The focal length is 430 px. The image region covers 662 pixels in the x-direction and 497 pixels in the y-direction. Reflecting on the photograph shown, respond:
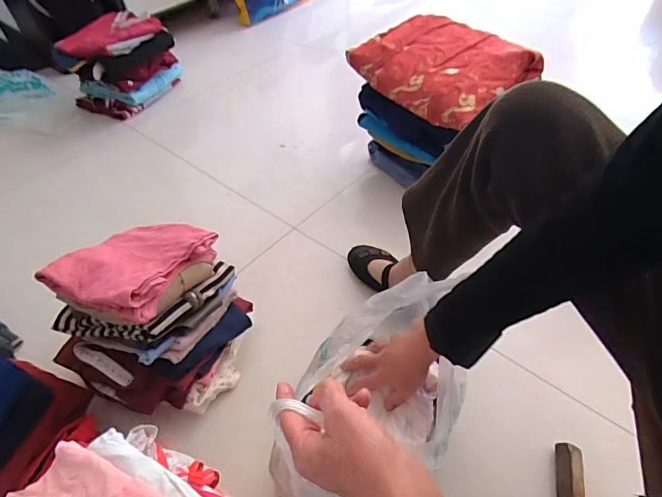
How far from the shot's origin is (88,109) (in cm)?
156.8

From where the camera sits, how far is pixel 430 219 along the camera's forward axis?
64.6cm

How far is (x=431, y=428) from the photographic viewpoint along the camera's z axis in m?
0.57

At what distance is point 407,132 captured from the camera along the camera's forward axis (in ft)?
3.24

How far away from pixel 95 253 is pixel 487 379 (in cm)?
67.0

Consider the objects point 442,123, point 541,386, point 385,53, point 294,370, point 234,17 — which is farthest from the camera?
point 234,17

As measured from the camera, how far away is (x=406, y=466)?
0.27 m

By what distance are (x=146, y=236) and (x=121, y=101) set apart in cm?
99.2

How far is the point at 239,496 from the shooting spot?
66.3cm

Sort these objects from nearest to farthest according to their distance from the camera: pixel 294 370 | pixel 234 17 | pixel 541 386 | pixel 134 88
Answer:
1. pixel 541 386
2. pixel 294 370
3. pixel 134 88
4. pixel 234 17

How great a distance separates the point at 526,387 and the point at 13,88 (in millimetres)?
1903

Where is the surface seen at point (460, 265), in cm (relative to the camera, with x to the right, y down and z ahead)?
(20.1, 2.6, 66.6)

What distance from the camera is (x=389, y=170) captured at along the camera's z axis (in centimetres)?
115.1

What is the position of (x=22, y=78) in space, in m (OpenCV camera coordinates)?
(-1.142, -0.629, 1.595)

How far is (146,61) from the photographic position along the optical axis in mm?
1493

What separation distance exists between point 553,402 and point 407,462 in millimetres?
530

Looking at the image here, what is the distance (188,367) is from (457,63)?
0.80 m

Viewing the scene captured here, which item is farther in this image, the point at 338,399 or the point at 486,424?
the point at 486,424

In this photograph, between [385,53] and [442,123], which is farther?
[385,53]

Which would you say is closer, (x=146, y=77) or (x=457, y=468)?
(x=457, y=468)

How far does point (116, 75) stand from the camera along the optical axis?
1432 millimetres

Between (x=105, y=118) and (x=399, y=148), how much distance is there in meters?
1.07

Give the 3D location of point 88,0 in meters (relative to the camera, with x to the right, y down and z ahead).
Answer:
(-1.018, -1.040, 1.805)
